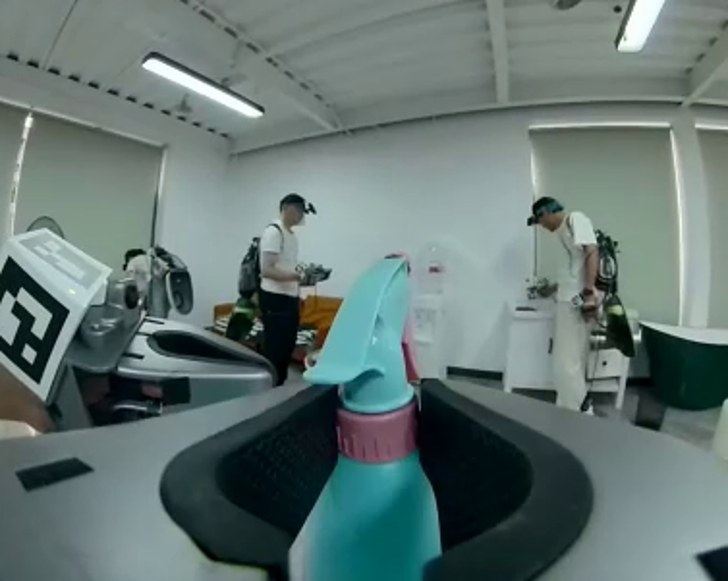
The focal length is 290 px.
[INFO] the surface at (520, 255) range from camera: 2.412 metres.
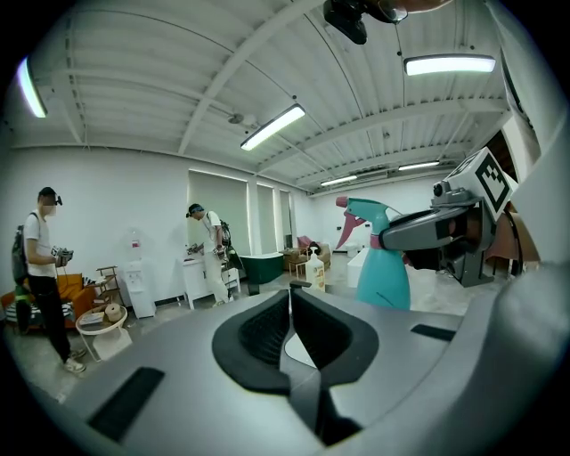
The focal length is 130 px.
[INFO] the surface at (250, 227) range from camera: 3.336 metres.
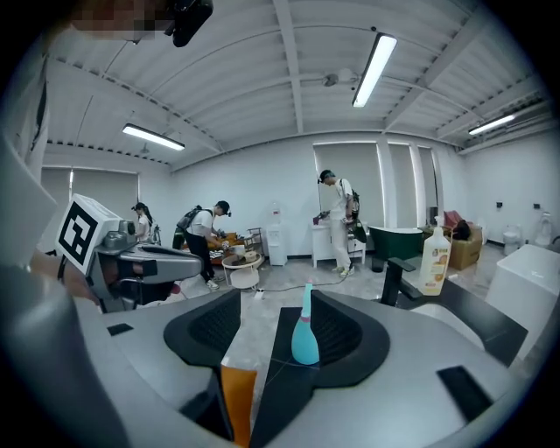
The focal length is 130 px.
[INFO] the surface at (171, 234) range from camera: 3.082 metres.
